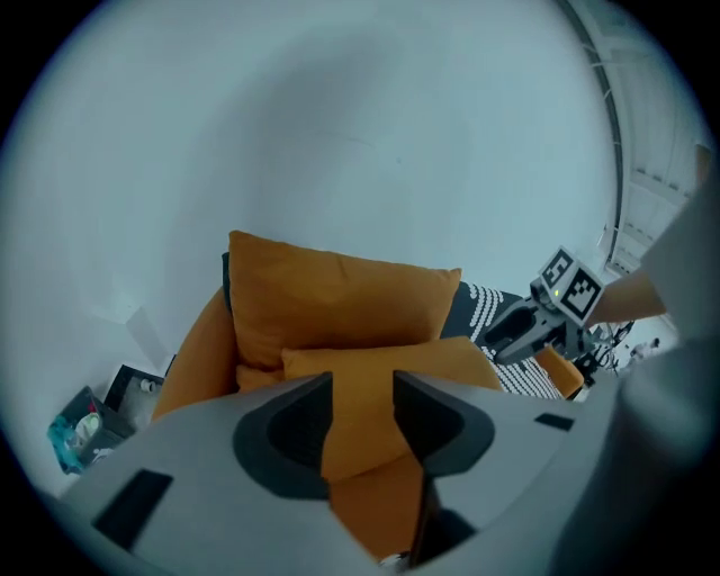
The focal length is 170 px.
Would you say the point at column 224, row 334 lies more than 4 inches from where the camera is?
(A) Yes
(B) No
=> A
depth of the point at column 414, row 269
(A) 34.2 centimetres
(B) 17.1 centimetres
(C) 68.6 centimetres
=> A
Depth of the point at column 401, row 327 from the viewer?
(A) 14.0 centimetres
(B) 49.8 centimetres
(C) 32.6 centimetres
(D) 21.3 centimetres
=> C
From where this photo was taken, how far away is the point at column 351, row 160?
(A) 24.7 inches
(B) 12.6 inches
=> B
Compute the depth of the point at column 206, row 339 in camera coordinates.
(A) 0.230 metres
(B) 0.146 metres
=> A
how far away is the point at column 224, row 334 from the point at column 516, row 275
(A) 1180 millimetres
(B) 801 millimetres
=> A
